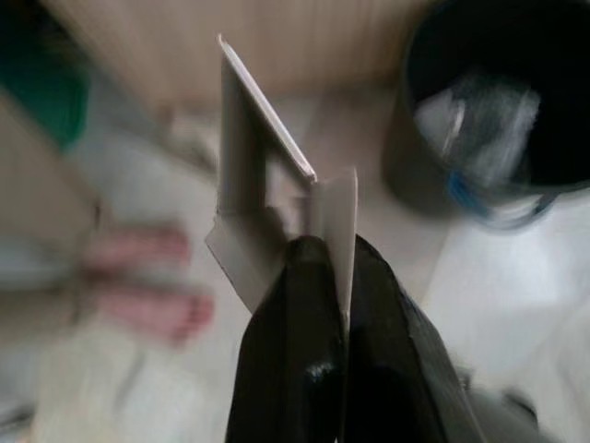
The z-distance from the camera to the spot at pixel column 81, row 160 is 32.4 inches.
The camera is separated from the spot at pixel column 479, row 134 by 21.5 inches.
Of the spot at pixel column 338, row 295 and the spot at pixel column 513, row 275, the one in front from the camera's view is the spot at pixel column 338, row 295.
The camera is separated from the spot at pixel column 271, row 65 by 22.0 inches.
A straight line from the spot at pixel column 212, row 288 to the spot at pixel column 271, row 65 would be 14.9 inches long.
